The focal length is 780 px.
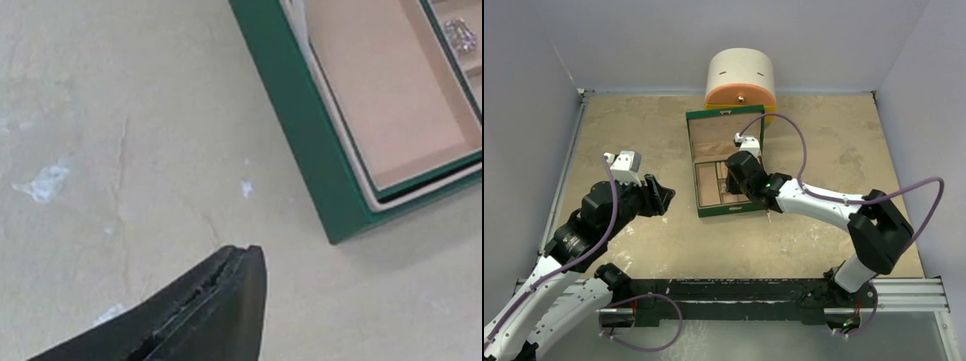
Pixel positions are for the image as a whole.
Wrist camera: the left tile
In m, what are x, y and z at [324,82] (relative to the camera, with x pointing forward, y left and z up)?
(0.339, -0.037, 0.043)

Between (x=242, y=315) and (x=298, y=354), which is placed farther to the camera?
(x=298, y=354)

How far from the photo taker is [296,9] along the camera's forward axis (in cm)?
34.2

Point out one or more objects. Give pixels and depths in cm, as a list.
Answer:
- green box [280, 96]: 38.1 cm

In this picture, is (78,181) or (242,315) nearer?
(242,315)

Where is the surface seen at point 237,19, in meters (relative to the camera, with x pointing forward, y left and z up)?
(0.404, 0.001, 0.083)

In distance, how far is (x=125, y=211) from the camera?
0.374 metres

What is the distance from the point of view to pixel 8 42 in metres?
0.384

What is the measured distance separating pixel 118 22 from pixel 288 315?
16.2cm

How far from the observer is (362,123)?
0.358m

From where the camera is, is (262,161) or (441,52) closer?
(441,52)

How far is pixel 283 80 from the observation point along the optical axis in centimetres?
37.2

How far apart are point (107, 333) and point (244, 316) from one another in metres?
0.035

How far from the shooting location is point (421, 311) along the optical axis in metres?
0.385

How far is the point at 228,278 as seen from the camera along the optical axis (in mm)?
123

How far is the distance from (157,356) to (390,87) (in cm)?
28.9

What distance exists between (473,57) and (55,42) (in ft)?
0.659

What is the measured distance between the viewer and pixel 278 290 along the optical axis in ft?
1.236
